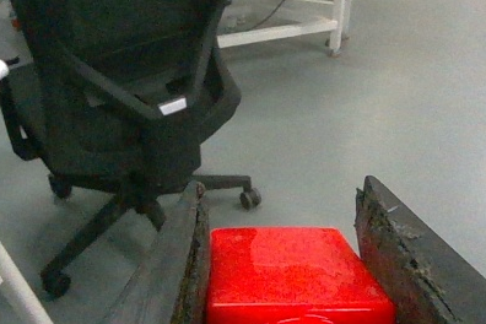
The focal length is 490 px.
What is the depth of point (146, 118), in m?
0.942
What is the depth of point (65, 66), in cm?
88.5
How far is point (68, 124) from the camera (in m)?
0.967
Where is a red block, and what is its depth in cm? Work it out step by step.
Position in the image: (296, 301)
Endpoints: (208, 303), (392, 303)
Apparent size = 392 - 208 = 184 px
Physical size ≈ 3.0 cm
Depth = focal length · physical size / apparent size = 490 · 3.0 / 184 = 8.0 cm
